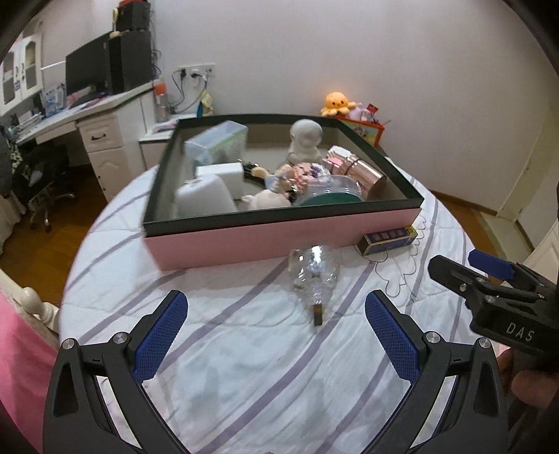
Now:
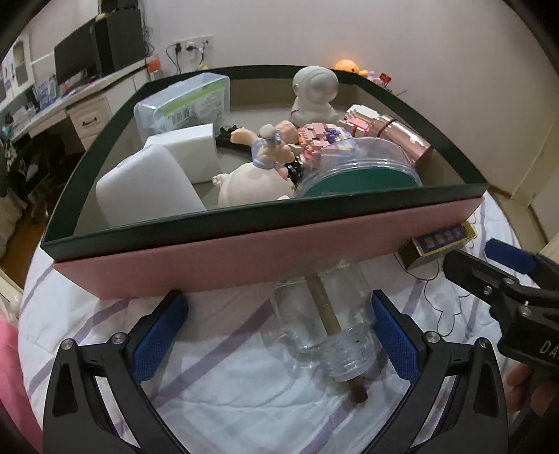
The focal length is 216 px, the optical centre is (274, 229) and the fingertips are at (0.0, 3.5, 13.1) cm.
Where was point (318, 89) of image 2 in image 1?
[308, 138]
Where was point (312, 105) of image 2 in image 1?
[303, 149]
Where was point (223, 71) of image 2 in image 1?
[239, 117]
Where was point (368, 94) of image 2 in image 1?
[345, 136]
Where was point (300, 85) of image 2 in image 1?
[295, 135]
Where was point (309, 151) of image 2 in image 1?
[300, 182]
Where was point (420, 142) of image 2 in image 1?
[376, 174]
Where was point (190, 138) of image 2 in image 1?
[229, 171]
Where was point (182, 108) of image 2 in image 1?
[218, 148]
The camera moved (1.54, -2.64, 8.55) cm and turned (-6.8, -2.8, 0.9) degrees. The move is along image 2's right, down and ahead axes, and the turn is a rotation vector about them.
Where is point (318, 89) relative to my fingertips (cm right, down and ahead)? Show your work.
Same point in image 1: (308, 138)
Lens distortion: too large to triangulate
Depth by eye ≈ 16.7 cm
Right of the camera ≈ 4.1 cm
Down from the camera ≈ -13.0 cm
From the fingertips = (right, down, depth) − fingertips = (4.1, -13.0, 16.7) − (0.0, 3.5, 13.1) = (4.1, -16.5, 3.6) cm
If I closed now, would that point be between the fingertips? no
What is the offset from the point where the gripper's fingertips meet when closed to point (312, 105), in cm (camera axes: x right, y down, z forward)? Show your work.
Same point in image 1: (303, 149)
Lens distortion: too large to triangulate
Depth by eye ≈ 17.9 cm
Right of the camera ≈ 3.6 cm
Down from the camera ≈ -11.8 cm
From the fingertips = (right, down, depth) − fingertips = (3.6, -11.8, 17.9) − (0.0, 3.5, 13.1) = (3.6, -15.3, 4.8) cm
If I closed now, would that point be between the fingertips? no
